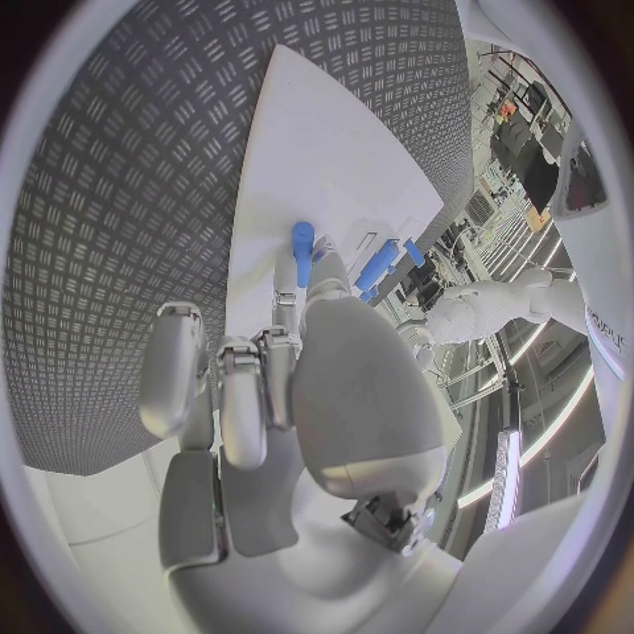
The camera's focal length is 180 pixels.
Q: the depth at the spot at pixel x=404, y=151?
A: About 108 mm
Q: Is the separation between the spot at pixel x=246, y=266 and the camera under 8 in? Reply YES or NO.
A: YES
